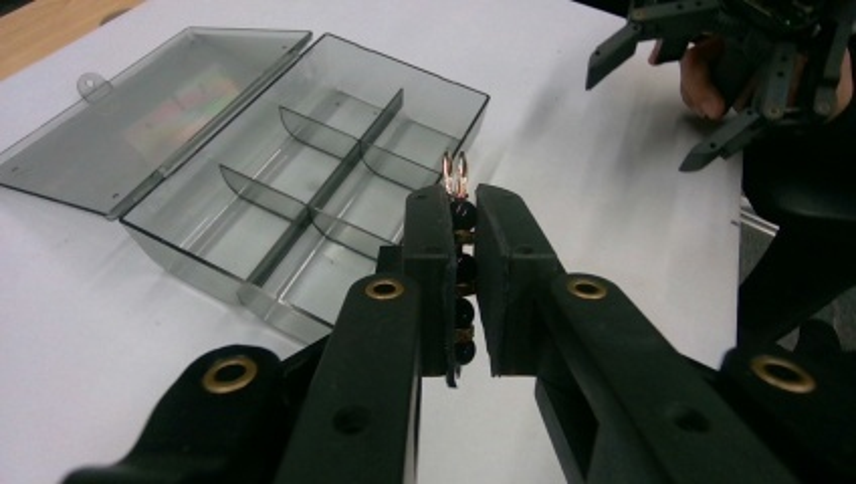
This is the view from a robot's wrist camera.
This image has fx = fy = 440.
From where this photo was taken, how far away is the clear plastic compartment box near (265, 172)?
about 28.2 cm
